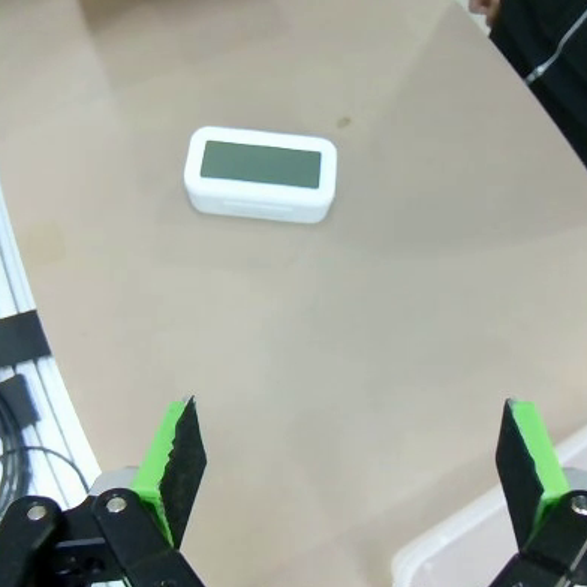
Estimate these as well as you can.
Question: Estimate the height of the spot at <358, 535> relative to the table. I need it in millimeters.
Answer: About 0 mm.

